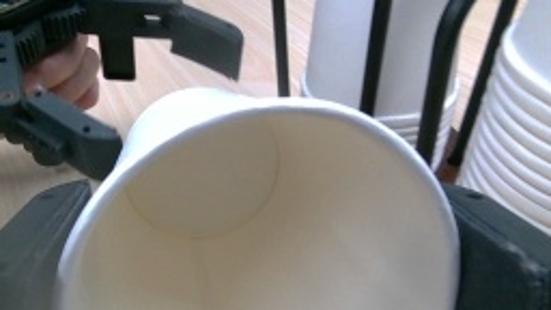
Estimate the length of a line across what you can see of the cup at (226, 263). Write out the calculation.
Physical span ≈ 6.6 cm
Edges: (59, 263), (457, 263)
Span in the image = 457 - 59 = 398 px
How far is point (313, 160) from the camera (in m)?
0.113
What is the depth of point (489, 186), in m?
0.150
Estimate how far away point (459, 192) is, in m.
0.089
